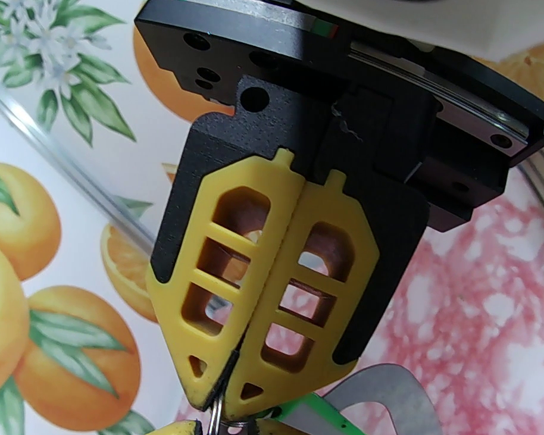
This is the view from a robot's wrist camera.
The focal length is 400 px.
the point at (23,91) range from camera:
27 inches
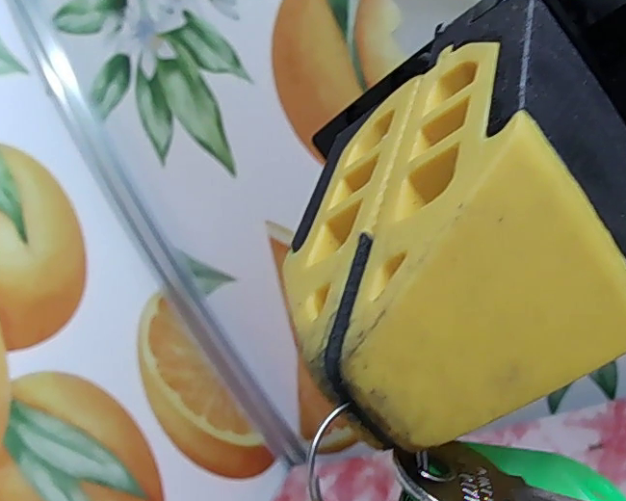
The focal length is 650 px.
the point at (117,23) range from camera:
29 inches
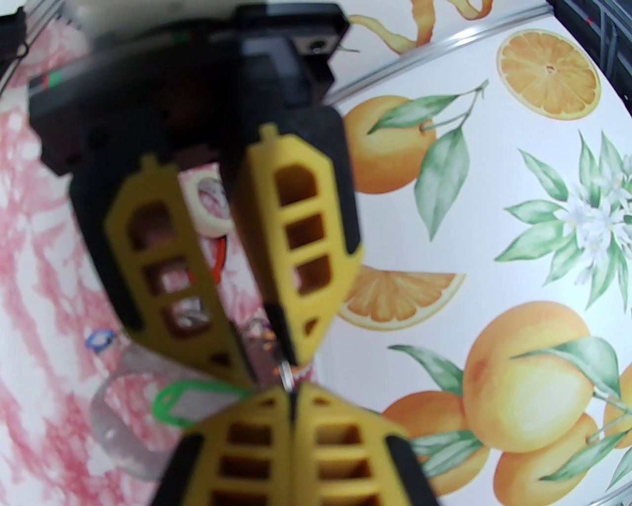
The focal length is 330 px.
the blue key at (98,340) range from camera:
13 inches
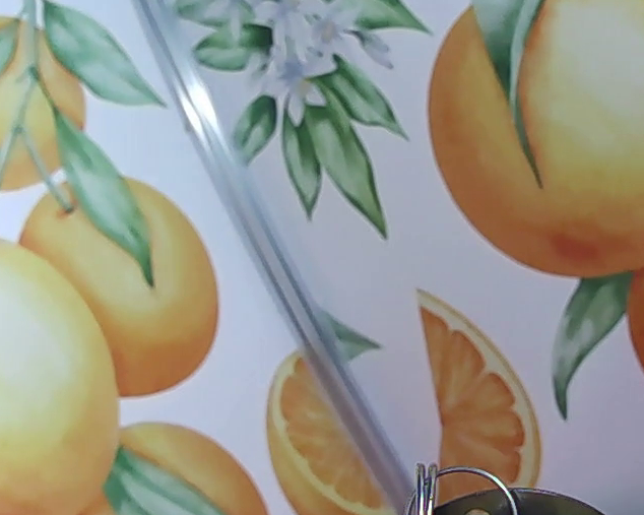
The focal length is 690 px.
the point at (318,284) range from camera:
33 inches
